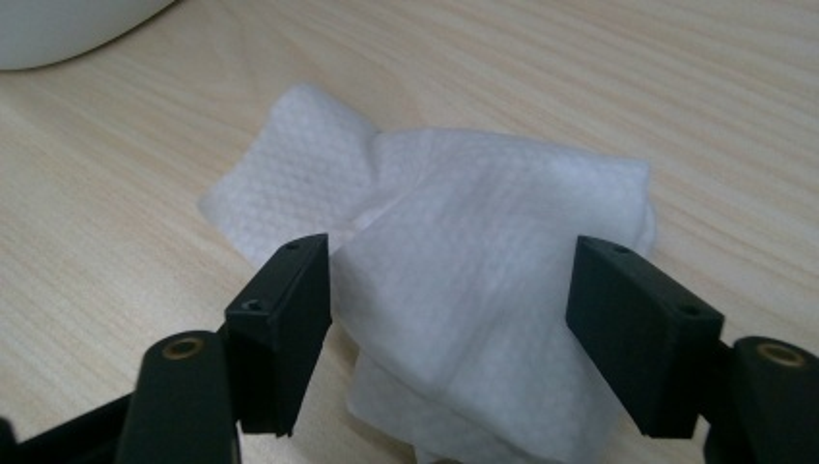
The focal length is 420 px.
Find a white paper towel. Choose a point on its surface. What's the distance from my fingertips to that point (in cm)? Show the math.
Where the fingertips would meet: at (442, 256), depth ≈ 11.2 cm
White paper towel: at (452, 209), depth ≈ 9.4 cm
Forward = object depth - fingertip depth = 9.4 - 11.2 = -1.8 cm
Right of the fingertips ≈ 0.1 cm
Down from the fingertips ≈ -1.1 cm
Straight-line distance = sqrt(forward^2 + right^2 + down^2) = sqrt((-1.8)^2 + 0.1^2 + (-1.1)^2) = 2.1 cm
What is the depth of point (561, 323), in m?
0.09
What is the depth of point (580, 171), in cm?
9.8
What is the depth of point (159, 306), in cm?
11.1
